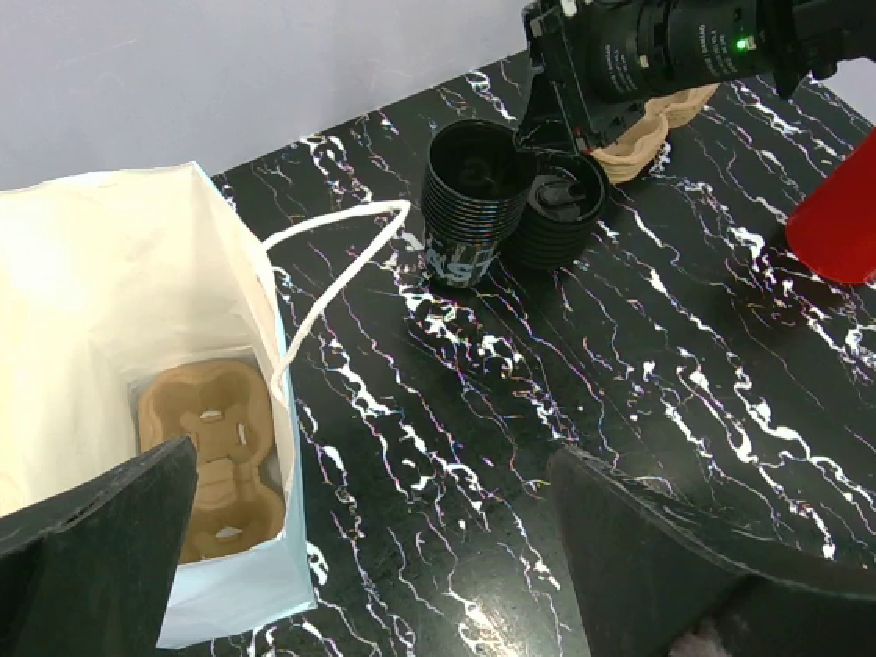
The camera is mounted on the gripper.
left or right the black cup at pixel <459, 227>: right
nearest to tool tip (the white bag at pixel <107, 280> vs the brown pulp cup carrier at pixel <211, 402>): white bag
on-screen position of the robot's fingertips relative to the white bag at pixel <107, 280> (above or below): below
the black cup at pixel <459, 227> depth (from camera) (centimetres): 50.6
